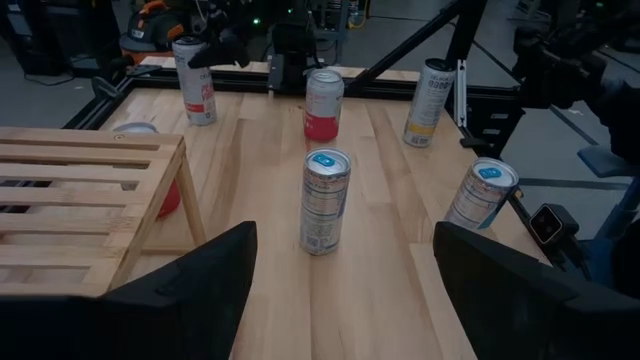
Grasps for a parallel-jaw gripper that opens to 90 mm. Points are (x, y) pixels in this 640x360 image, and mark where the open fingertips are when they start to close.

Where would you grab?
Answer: [[454, 177], [516, 205]]

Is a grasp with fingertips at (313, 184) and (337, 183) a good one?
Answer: No

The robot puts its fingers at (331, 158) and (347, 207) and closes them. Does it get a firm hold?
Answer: Yes

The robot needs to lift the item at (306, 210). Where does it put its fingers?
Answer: [[294, 177], [356, 185]]

